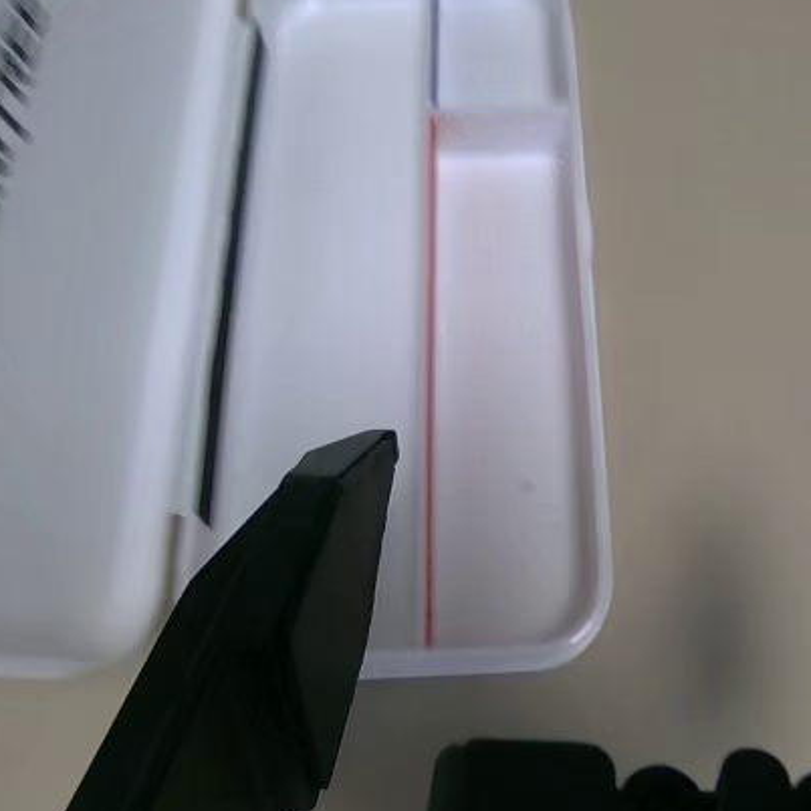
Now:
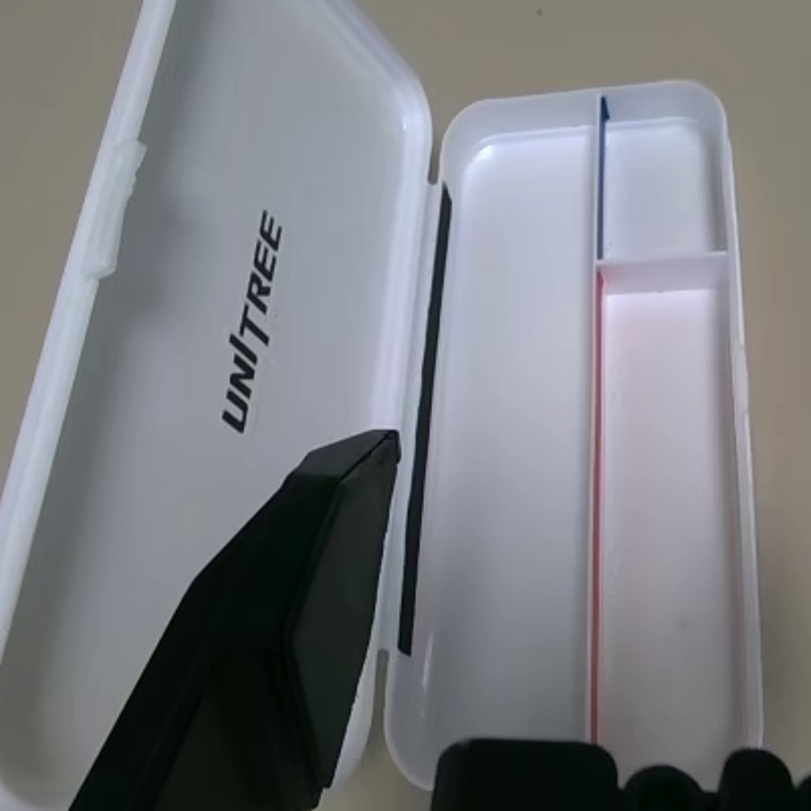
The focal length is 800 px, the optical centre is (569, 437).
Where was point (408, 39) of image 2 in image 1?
out of view
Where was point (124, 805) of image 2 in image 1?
on the gripper
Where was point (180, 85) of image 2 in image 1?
out of view
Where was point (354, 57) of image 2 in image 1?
out of view
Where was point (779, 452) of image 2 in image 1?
out of view
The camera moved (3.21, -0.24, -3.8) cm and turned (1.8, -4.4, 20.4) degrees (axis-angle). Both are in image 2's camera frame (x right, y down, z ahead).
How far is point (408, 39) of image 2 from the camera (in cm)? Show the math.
Same point in image 1: out of view, so can't triangulate
Estimated depth ~ 28.5 cm
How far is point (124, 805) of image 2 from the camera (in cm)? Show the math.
Same point in image 1: it moves with the camera, so can't triangulate
Estimated depth ~ 6.2 cm
